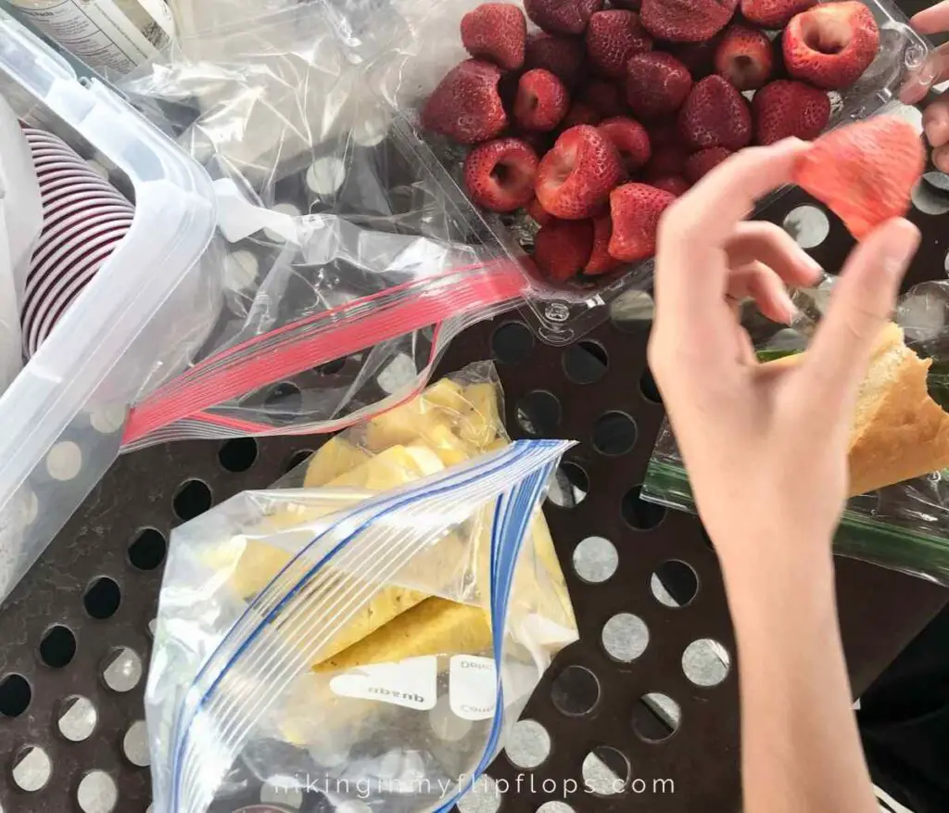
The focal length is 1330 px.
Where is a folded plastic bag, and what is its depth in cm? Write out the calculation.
Location: (309, 238)
Edges: (271, 14), (343, 425)
Apparent size = √((343 - 271)² + (425 - 14)²) = 417 px
Real size ≈ 18.3 cm
Distance from the camera = focal length × real size / apparent size = 1330 × 18.3 / 417 = 58.4 cm
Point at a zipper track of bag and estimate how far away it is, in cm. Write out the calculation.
Location: (324, 341)
Edges: (125, 426), (518, 270)
Apparent size = √((518 - 125)² + (426 - 270)²) = 423 px
Real size ≈ 17.5 cm
Distance from the camera = focal length × real size / apparent size = 1330 × 17.5 / 423 = 55.0 cm
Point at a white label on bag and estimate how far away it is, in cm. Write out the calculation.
Location: (393, 683)
Edges: (329, 685), (436, 682)
Apparent size = √((436 - 329)² + (685 - 682)²) = 107 px
Real size ≈ 4.2 cm
Distance from the camera = focal length × real size / apparent size = 1330 × 4.2 / 107 = 52.2 cm
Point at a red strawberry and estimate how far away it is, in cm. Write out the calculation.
Location: (864, 171)
Edges: (804, 191), (923, 150)
Apparent size = √((923 - 804)² + (191 - 150)²) = 126 px
Real size ≈ 4.3 cm
Distance from the camera = focal length × real size / apparent size = 1330 × 4.3 / 126 = 45.4 cm
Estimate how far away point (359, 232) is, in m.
0.589
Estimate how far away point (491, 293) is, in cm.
57.1
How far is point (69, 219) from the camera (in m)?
0.519
